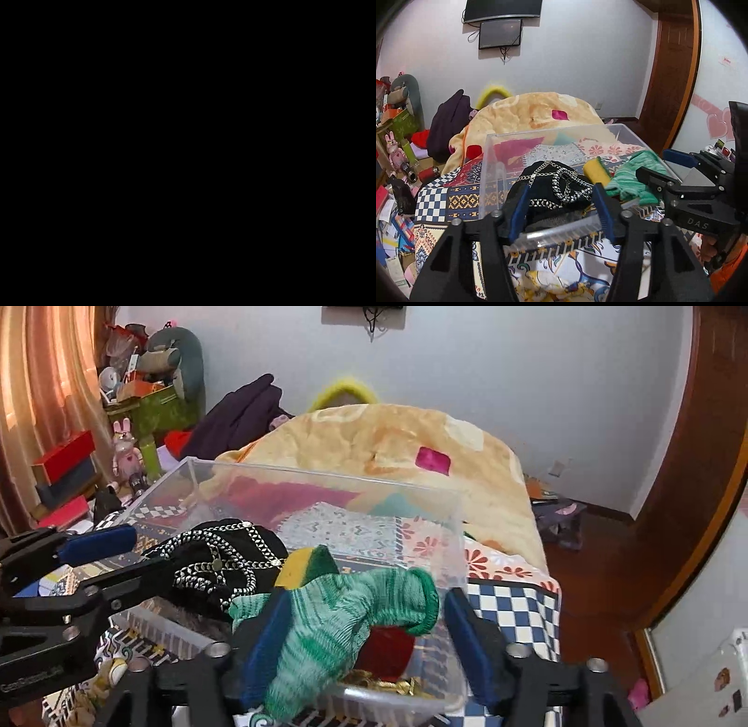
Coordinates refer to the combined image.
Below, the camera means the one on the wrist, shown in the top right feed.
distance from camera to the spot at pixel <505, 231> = 2.6 inches.
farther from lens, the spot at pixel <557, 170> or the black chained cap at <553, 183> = The spot at pixel <557, 170>.
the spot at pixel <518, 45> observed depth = 39.9 inches.
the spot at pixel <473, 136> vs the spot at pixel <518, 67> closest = The spot at pixel <473, 136>.
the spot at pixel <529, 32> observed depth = 39.4 inches.
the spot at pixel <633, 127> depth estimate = 81.7 inches.
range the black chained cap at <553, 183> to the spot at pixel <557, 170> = 1.3 inches.
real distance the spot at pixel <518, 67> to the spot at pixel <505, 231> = 58.2 inches.
